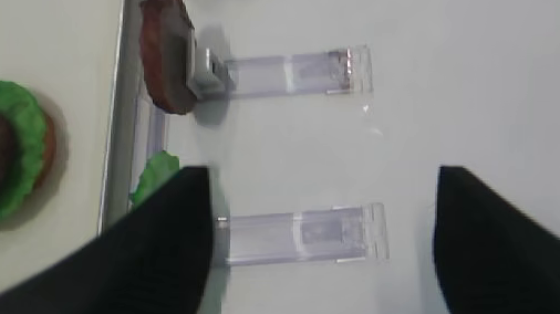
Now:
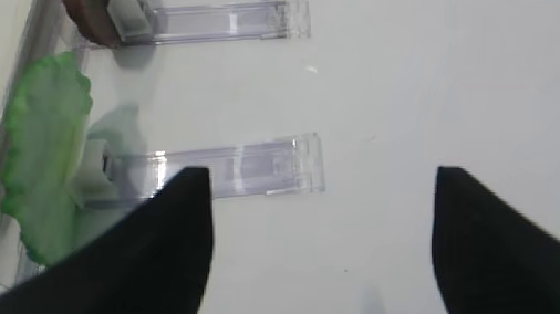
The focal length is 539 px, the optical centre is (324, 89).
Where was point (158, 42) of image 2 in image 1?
[231, 97]
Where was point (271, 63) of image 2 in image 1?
[337, 121]
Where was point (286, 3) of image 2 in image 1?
[348, 55]
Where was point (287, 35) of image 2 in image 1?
[350, 91]
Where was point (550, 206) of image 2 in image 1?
out of view
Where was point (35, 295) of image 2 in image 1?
on the gripper
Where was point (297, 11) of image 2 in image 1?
[359, 63]
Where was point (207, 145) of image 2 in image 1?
[281, 209]
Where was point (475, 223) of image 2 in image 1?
on the gripper
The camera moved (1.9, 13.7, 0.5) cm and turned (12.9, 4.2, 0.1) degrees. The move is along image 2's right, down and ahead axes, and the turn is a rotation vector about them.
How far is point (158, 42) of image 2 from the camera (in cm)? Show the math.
Same point in image 1: (231, 97)
Lens distortion: small
Corrected for the turn = (231, 97) rotated by (-12.9, -4.2, -0.1) degrees = (186, 222)
Parallax in y = 222 − 42 = 180 px
Pixels from centre = 222 − 89 = 133 px
Depth = (focal length × move down − pixels from centre × move ahead) ÷ parallax = (539 × 13.7 − 133 × 0.5) ÷ 180 = (7384.3 − 66.5) ÷ 180 = 7317.8 ÷ 180 = 40.7 cm
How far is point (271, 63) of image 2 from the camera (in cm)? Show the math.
Same point in image 1: (337, 121)
Lens distortion: small
Corrected for the turn = (337, 121) rotated by (-12.9, -4.2, -0.1) degrees = (297, 247)
Parallax in y = 247 − 63 = 184 px
Pixels from centre = 247 − 89 = 158 px
Depth = (focal length × move down − pixels from centre × move ahead) ÷ parallax = (539 × 13.7 − 158 × 0.5) ÷ 184 = (7384.3 − 79) ÷ 184 = 7305.3 ÷ 184 = 39.7 cm
